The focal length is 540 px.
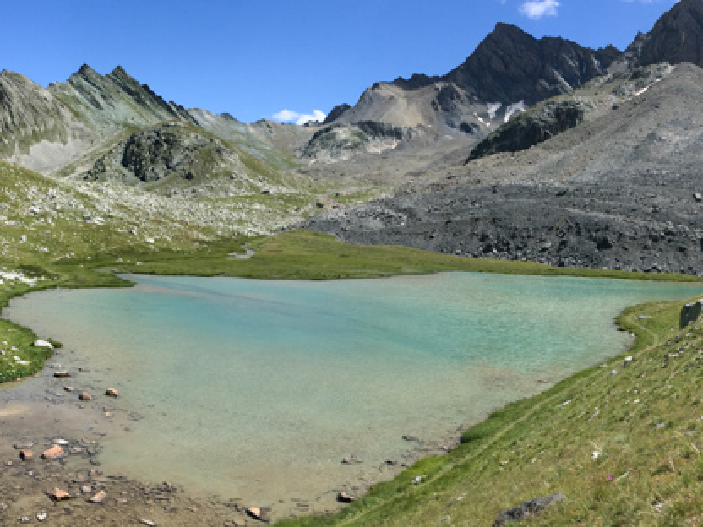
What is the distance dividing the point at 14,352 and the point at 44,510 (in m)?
22.1

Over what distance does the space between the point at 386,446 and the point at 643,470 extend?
16.7 metres

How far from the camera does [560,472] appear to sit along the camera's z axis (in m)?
18.8

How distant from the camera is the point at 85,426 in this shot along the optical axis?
101ft

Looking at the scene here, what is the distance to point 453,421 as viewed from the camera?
34512mm

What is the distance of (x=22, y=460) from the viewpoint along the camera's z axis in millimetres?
26328

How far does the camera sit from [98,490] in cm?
2413

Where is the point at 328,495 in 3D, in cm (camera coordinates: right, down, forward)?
(-93, 1056, 2501)

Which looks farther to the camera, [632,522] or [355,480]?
[355,480]

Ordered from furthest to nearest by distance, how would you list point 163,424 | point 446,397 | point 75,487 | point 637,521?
1. point 446,397
2. point 163,424
3. point 75,487
4. point 637,521

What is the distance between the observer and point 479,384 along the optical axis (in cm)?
4190

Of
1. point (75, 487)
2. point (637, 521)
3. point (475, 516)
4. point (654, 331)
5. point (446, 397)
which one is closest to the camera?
point (637, 521)

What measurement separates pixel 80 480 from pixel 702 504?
24.0m

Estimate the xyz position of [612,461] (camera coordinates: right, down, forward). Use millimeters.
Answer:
(8709, 6582, 17533)

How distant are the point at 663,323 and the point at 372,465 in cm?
4987

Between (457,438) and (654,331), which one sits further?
(654,331)

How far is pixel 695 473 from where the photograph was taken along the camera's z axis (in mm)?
13268

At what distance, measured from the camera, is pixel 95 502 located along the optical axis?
23.3 m

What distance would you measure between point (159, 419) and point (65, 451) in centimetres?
558

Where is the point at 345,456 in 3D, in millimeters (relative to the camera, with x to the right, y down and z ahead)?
(-193, 10132, 28691)

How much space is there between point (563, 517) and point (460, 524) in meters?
4.01

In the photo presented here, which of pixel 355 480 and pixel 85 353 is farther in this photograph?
pixel 85 353

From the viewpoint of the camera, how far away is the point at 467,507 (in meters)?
19.0
